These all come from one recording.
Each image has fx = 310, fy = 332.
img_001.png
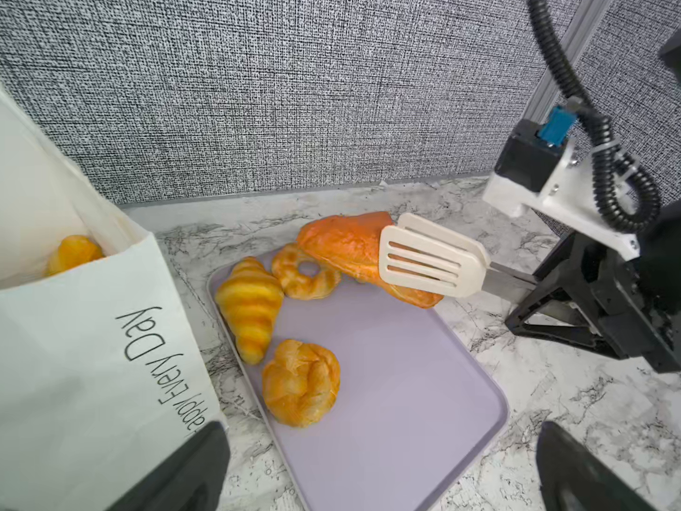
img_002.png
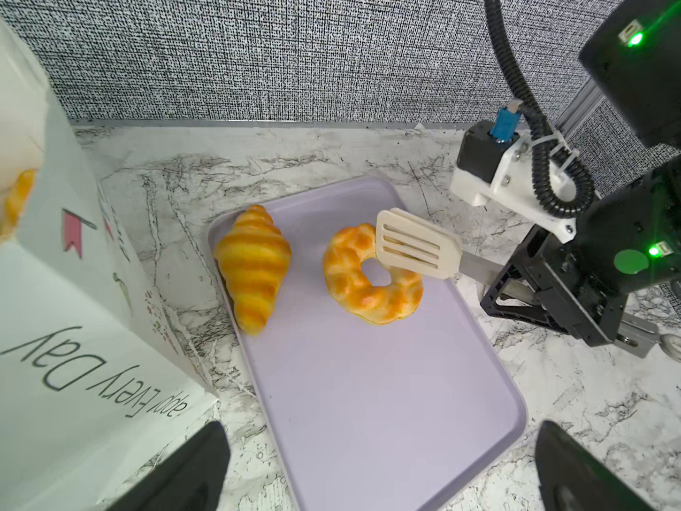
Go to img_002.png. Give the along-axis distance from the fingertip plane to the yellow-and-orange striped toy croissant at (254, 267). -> 23.8 centimetres.
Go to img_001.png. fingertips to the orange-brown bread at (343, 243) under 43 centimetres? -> Yes.
